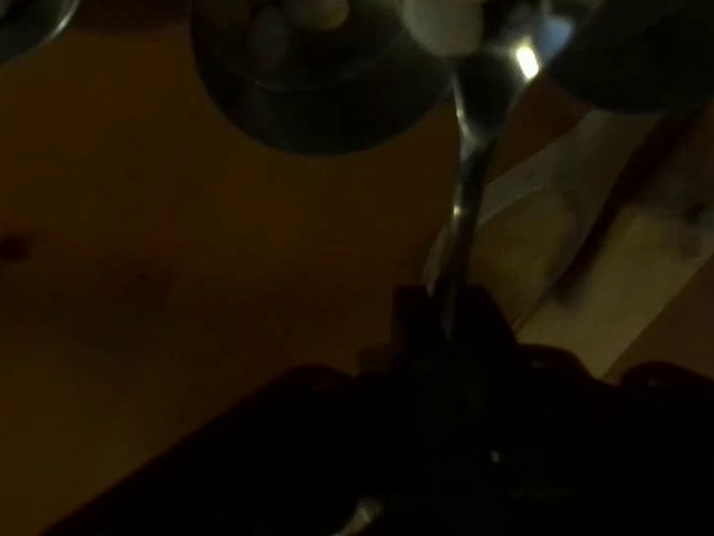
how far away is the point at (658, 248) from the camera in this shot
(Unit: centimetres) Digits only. 26.1
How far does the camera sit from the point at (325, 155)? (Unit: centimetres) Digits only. 18.5
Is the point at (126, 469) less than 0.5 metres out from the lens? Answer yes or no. Yes
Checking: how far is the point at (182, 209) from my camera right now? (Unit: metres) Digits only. 0.223
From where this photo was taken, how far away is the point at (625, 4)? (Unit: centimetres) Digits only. 19.6
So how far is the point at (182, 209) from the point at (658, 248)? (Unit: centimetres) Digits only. 16.8
